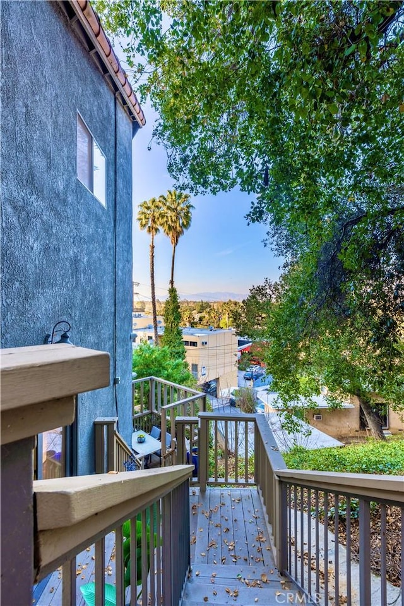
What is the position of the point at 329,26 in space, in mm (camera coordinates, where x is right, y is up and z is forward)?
(1079, 2333, 2248)

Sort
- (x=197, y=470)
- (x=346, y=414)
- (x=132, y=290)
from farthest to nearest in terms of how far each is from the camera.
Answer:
(x=346, y=414) → (x=132, y=290) → (x=197, y=470)

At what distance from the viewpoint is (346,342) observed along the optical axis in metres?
3.88

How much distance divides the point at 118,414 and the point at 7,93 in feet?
14.3

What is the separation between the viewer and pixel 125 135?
4934 millimetres

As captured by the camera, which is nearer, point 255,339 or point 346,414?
point 255,339

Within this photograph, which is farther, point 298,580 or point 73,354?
point 298,580

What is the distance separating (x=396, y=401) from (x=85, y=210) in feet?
16.2

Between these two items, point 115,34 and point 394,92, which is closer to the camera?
point 394,92

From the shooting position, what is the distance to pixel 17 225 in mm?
1955

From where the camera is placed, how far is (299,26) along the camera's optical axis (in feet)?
6.84

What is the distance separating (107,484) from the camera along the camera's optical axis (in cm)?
56

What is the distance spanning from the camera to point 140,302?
13.4 meters

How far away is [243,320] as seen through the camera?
27.6ft

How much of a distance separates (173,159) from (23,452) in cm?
430

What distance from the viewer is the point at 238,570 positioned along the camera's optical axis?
2.05m

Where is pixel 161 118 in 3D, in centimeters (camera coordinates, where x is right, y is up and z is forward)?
(-56, 256, 369)

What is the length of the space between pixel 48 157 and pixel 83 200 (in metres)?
0.81

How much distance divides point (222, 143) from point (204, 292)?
1088 centimetres

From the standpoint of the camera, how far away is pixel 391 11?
172 centimetres

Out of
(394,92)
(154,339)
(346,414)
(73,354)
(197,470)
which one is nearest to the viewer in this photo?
(73,354)

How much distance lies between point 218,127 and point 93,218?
2003 mm

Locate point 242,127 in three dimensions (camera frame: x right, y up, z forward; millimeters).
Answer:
(495, 2132, 3236)
